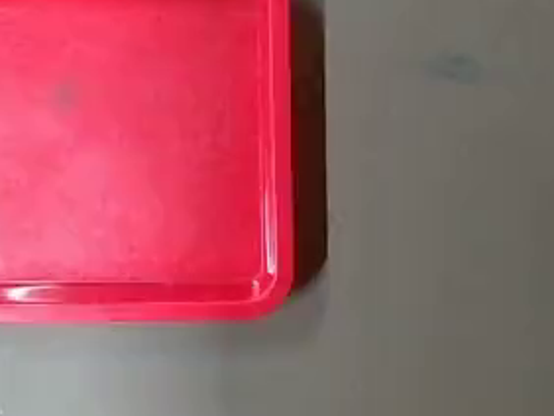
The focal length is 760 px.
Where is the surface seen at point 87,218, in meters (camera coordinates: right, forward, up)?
(-0.138, 0.582, -0.008)

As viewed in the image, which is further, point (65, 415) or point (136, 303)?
point (65, 415)

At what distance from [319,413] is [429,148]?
8.57 inches

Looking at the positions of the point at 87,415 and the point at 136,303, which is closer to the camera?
the point at 136,303

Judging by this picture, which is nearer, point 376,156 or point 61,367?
point 376,156

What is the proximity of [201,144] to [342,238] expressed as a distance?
125 mm

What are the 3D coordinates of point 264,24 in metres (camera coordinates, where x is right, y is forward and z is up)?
(-0.008, 0.554, 0.132)

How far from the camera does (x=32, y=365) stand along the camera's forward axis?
596 mm

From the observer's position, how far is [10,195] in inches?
23.05

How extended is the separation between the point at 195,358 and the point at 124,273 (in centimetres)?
8.3

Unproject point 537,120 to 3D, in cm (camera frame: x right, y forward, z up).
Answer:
(19.3, 54.5, 6.5)

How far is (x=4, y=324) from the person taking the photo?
59.6 cm

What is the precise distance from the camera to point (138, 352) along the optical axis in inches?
23.15

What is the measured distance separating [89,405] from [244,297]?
0.152m

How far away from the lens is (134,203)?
57.8 centimetres

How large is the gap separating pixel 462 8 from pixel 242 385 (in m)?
0.325

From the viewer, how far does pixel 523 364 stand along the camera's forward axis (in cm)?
56.2

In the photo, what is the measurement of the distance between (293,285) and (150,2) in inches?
9.08

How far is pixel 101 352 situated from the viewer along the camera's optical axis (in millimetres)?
591

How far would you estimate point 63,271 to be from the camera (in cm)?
58.7

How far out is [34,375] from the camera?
0.597 m
